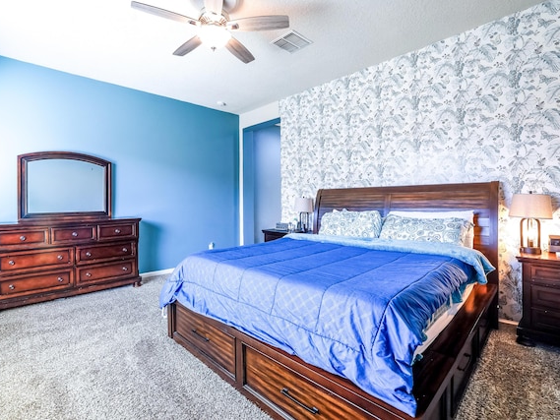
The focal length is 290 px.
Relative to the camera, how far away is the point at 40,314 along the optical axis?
2.96 meters

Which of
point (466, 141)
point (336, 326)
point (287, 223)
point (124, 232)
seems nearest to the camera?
point (336, 326)

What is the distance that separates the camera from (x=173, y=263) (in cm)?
485

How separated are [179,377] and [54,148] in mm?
3442

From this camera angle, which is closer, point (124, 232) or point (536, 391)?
point (536, 391)

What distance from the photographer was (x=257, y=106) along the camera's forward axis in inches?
207

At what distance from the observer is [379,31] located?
2.93 m

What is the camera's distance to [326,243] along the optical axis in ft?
9.94

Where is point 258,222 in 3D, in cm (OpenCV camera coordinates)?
(-47, 27, 616)

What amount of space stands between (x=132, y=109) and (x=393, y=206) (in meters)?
3.96

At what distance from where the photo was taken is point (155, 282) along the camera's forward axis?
417 centimetres

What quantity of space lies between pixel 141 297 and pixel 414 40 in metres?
4.31

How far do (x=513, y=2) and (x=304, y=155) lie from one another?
2.74 m

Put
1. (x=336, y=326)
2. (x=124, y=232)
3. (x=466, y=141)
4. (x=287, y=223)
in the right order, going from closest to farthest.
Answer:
(x=336, y=326)
(x=466, y=141)
(x=124, y=232)
(x=287, y=223)

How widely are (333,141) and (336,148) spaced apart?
4.6 inches

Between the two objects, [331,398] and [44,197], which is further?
[44,197]

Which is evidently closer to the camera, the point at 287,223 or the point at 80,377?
the point at 80,377

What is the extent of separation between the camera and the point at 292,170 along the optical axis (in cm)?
477

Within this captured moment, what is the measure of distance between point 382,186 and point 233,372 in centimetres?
277

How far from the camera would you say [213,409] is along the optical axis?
1640 millimetres

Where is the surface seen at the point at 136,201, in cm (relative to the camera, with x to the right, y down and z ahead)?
(-223, -14, 437)

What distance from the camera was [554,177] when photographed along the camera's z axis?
2.64 m

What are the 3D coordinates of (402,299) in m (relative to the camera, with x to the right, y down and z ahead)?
(0.55, 0.41, 1.33)
